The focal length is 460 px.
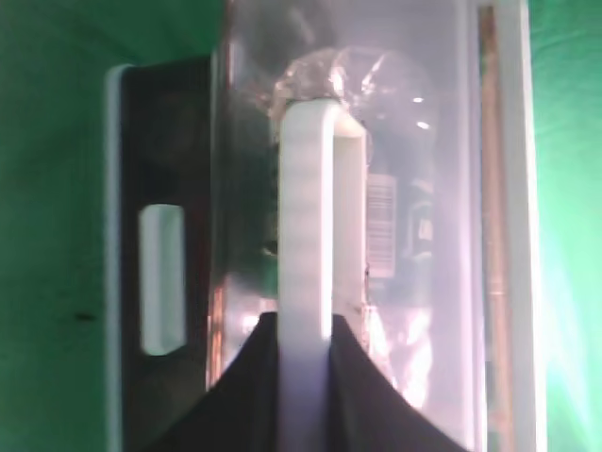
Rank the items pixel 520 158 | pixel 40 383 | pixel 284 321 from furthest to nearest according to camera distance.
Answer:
pixel 40 383 > pixel 520 158 > pixel 284 321

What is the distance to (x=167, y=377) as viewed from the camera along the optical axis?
0.33 m

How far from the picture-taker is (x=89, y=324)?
13.03 inches

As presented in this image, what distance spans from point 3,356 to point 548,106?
46.6cm

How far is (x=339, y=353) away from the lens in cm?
9.5

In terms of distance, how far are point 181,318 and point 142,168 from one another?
0.368 ft

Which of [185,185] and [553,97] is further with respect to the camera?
[553,97]

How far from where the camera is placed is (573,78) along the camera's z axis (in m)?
0.42

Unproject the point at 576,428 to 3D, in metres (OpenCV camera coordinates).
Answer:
(0.254, 0.187, 0.436)

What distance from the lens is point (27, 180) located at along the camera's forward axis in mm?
291

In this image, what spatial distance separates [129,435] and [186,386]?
59 mm

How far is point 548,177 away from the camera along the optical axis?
0.43m

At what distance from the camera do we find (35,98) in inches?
11.76

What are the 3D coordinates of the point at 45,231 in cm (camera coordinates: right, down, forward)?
(-16.4, 0.3, 30.1)

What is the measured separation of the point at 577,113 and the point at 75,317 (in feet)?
1.47

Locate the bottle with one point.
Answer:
(396, 226)

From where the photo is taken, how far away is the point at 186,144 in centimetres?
32.7

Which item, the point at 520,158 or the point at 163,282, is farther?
the point at 163,282
